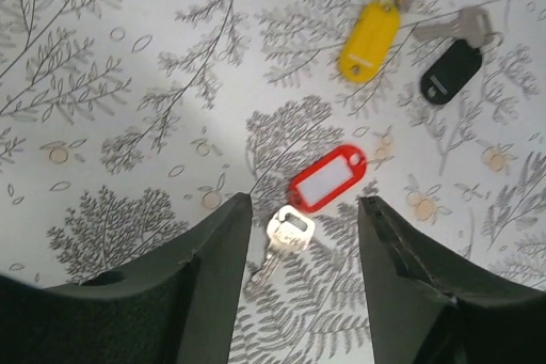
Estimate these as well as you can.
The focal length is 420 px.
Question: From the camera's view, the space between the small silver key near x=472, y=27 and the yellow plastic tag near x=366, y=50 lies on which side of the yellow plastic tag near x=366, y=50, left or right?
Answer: Right

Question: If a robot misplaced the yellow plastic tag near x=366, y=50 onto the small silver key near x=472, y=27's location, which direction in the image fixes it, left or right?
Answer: Left

